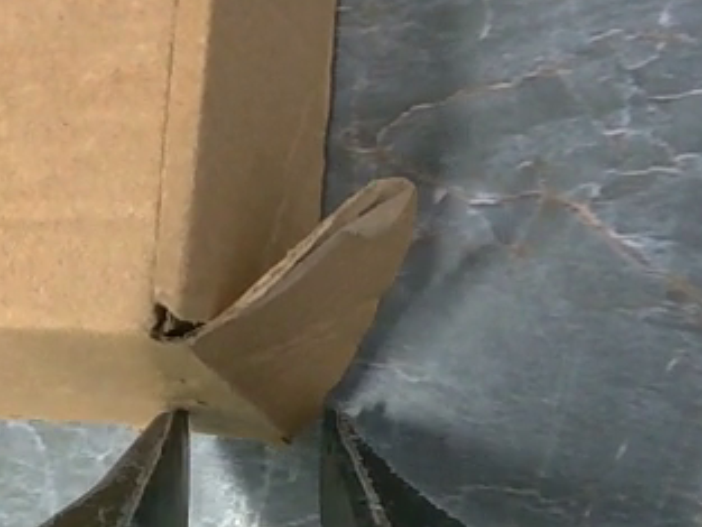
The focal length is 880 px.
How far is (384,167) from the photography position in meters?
0.155

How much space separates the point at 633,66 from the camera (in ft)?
0.478

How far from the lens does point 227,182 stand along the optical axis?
0.392 ft

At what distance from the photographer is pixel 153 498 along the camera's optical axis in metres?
0.105

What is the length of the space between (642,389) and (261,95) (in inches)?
2.90

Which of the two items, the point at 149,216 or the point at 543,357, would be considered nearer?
the point at 149,216

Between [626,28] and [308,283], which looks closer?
[308,283]

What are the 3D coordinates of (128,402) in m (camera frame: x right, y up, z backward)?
(-0.038, -0.023, -0.144)

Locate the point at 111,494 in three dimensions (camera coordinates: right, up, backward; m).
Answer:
(-0.029, -0.028, -0.104)

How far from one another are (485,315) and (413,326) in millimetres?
12

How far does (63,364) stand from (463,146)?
0.245 feet

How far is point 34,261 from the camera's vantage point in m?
0.115

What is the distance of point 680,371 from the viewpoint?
13.8cm

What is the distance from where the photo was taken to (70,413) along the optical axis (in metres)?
0.159

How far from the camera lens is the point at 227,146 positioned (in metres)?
0.119

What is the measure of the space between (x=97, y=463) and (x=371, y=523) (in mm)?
87

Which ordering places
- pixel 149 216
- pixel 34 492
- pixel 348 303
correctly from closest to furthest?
pixel 149 216, pixel 348 303, pixel 34 492

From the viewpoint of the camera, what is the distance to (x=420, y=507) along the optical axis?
102 millimetres

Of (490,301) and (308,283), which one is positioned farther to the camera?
(490,301)

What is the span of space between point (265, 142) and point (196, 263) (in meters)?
0.027

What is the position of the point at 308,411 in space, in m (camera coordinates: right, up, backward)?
(-0.007, -0.025, -0.147)

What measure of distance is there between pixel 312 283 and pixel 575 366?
4.7cm

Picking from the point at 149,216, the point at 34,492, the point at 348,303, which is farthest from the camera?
the point at 34,492
